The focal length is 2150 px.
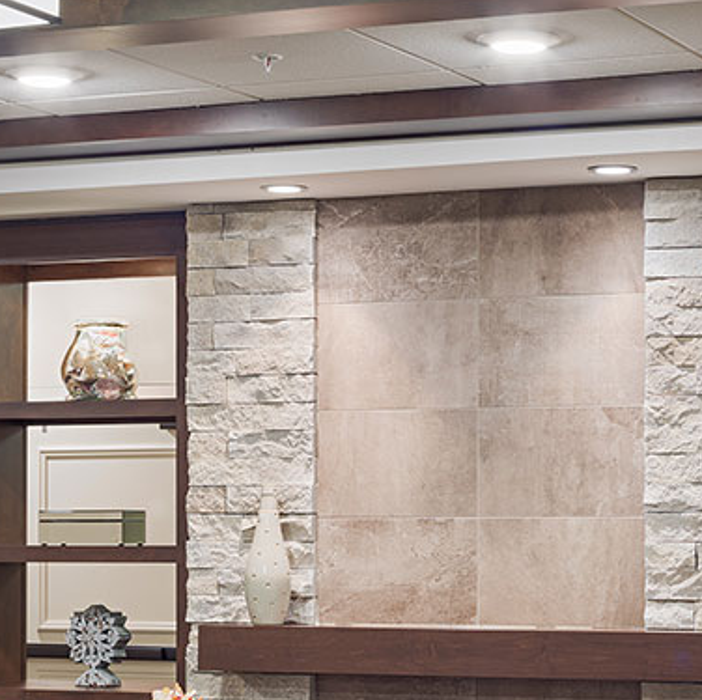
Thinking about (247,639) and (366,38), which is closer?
(366,38)

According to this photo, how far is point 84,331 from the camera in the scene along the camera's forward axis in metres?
6.63

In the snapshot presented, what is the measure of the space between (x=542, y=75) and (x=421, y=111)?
357 millimetres

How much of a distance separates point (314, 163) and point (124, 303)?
9.04ft

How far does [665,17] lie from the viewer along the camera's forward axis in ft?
15.1

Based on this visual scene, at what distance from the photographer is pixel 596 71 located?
516cm

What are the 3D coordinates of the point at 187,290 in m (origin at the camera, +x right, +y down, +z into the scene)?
(-0.47, -0.17, 6.30)

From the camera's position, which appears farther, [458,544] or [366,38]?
[458,544]

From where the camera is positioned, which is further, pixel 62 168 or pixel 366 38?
pixel 62 168

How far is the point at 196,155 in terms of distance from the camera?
19.3 ft

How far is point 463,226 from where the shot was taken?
5982 millimetres

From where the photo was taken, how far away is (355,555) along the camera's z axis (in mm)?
6015

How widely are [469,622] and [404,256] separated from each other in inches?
40.8

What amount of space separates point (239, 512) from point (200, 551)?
175mm

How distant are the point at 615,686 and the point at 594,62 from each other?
1686 millimetres

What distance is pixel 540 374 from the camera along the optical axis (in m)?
5.87

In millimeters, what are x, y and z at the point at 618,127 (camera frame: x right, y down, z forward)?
(673, -556, 5439)

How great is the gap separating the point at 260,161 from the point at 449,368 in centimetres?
77

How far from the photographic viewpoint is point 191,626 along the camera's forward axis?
6.21 m

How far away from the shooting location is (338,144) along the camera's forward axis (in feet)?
18.8

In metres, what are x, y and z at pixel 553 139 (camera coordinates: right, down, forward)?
(0.51, -0.53, 5.49)
